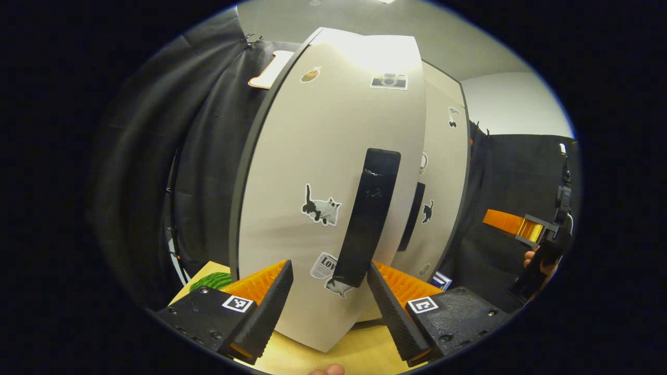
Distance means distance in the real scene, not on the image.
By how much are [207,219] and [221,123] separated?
0.41 meters

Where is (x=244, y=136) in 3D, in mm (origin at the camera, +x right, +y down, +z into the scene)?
(-313, -204, 504)

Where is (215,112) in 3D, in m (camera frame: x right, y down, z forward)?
(-0.443, -0.321, 0.449)

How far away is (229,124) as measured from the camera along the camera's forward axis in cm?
48.1

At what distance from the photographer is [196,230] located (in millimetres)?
449

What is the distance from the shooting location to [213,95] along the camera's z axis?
42.1 cm

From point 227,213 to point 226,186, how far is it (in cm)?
11.0

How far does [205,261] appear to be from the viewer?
0.48 m

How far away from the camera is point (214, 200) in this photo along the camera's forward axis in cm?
49.1

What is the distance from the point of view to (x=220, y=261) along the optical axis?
0.51 metres

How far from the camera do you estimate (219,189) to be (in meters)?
0.49

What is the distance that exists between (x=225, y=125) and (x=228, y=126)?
0.043 feet

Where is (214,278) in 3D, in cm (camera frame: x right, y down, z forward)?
(-33.9, 29.2, 31.2)

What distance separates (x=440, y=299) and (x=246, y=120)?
670mm

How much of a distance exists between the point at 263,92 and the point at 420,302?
2.356 feet

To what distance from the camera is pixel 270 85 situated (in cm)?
48.8

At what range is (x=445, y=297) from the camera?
0.06 meters
